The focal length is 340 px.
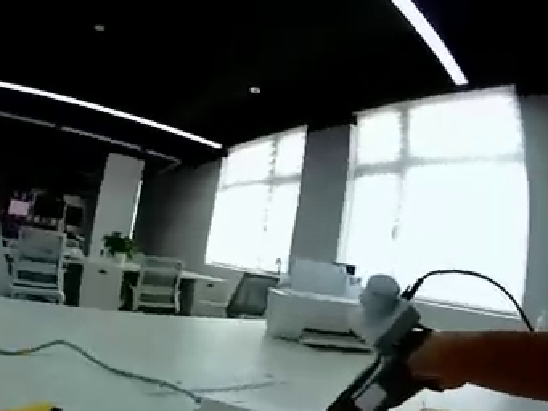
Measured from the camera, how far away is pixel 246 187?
15.397 feet

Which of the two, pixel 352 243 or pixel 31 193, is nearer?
pixel 352 243

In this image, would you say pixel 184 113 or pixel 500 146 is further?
pixel 184 113

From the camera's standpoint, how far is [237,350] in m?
0.77

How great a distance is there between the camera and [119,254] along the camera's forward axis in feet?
11.35

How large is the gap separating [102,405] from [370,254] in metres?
2.87

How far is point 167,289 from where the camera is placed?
10.543ft

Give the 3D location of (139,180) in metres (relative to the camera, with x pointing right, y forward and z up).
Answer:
(-2.418, 5.772, 0.502)

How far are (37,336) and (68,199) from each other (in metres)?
5.56

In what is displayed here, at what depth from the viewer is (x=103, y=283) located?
2.83m

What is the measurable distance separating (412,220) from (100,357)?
270.4 centimetres

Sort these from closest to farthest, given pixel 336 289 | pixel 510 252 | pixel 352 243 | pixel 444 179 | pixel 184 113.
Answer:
1. pixel 336 289
2. pixel 510 252
3. pixel 444 179
4. pixel 352 243
5. pixel 184 113

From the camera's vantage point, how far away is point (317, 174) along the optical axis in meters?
3.70

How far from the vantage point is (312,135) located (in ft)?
12.81

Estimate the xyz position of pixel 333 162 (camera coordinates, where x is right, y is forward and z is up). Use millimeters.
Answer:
(638, 3570, 463)

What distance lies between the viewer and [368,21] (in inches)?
91.65

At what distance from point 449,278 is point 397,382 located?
7.968 ft

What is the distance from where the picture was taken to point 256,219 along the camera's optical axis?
4379 mm

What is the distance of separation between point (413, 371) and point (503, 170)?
257.2 cm

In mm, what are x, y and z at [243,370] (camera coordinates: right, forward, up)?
(-56, 619, -329)

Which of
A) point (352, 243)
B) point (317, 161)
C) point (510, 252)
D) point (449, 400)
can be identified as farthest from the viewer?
point (317, 161)

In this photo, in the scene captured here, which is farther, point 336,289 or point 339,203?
point 339,203

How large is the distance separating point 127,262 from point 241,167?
2214 mm
